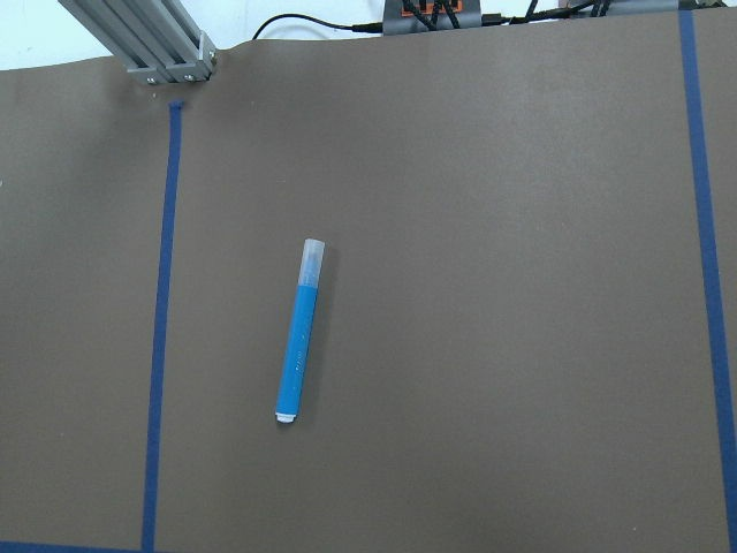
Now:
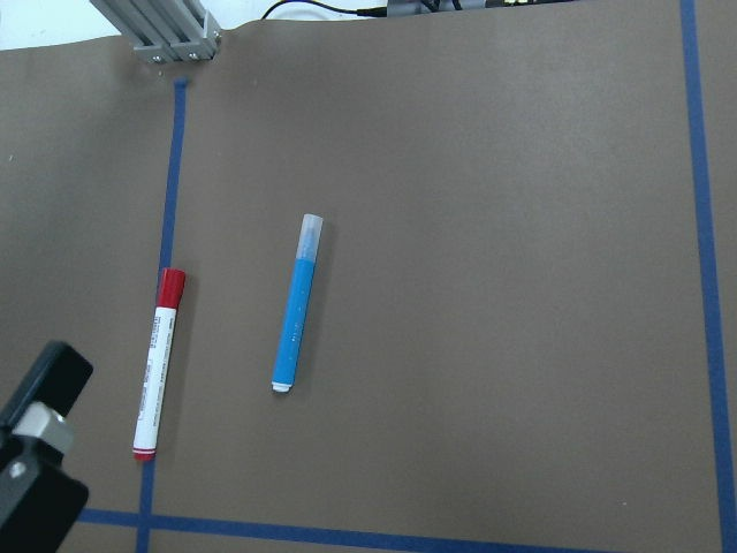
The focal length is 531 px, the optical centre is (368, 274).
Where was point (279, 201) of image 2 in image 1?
[279, 225]
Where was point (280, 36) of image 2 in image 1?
[277, 56]
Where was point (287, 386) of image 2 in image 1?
[291, 416]
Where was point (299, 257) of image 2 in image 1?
[302, 283]
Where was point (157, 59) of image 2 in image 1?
[151, 81]
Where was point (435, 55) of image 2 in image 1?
[435, 75]
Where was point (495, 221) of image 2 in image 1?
[500, 243]
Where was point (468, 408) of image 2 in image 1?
[477, 434]
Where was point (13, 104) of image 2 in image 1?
[2, 128]
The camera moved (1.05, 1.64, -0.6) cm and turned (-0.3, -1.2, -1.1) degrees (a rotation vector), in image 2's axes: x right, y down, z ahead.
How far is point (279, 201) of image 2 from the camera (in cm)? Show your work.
Match in image 1: (279, 225)
Lens distortion: small
Corrected for the turn = (279, 225) rotated by (0.3, 1.2, 1.1) degrees = (291, 221)
Shift in y = 221 - 201 = 20 px
Pixels from centre = 221 - 274 = -53 px
Depth = (focal length * move down - pixels from centre * move ahead) / shift = (531 * 1.64 - (-53) * (-0.6)) / 20 = (870.84 - 31.8) / 20 = 839.04 / 20 = 42.0 cm
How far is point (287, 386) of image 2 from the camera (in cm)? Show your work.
Match in image 1: (291, 416)
Lens distortion: small
Corrected for the turn = (291, 416) rotated by (0.3, 1.2, 1.1) degrees = (300, 411)
Shift in y = 411 - 386 = 25 px
Pixels from centre = 411 - 274 = 137 px
Depth = (focal length * move down - pixels from centre * move ahead) / shift = (531 * 1.64 - 137 * (-0.6)) / 25 = (870.84 - (-82.2)) / 25 = 953.04 / 25 = 38.1 cm
